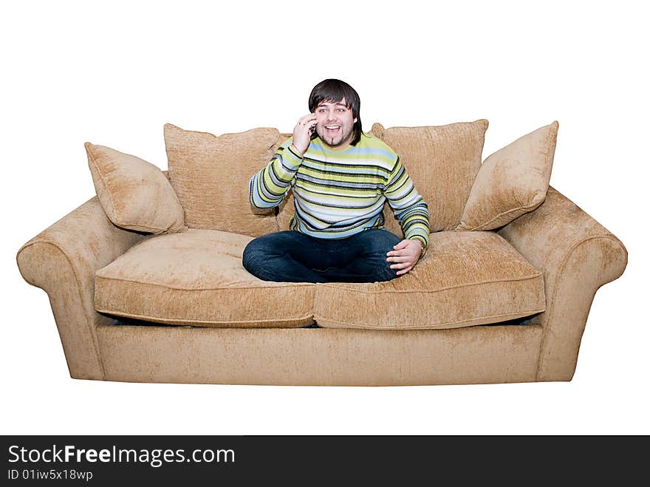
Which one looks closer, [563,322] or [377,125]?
[563,322]

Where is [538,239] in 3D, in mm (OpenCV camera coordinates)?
(924, -19, 3807)

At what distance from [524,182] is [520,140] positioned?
0.30 m

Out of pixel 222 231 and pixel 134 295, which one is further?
pixel 222 231

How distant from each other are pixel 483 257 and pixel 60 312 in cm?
178

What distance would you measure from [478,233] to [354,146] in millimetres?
739

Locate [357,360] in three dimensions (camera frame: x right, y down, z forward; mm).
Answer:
(135, 481, 3631)

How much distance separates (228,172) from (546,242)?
4.98ft

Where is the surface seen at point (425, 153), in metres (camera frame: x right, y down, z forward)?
(0.48, -0.43, 4.21)

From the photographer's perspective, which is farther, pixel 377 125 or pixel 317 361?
pixel 377 125

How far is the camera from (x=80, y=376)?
148 inches

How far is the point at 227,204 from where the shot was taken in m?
4.25

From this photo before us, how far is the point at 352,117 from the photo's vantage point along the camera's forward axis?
379cm

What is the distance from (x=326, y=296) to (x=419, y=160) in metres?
0.99

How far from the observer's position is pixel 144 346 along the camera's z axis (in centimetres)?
367

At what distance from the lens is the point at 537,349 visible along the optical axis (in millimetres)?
3666

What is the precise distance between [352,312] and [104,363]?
109 centimetres

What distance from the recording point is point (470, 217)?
415cm

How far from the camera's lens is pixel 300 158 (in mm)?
3777

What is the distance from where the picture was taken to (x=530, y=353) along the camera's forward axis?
3.67 m

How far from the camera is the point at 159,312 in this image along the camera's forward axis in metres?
3.59
